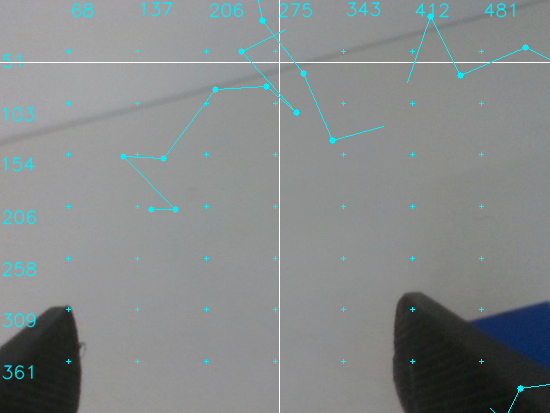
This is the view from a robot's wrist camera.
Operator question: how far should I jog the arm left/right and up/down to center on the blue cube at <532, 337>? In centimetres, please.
Right by 15.7 centimeters / down by 9.5 centimeters

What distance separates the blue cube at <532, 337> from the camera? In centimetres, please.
Approx. 27.5 centimeters

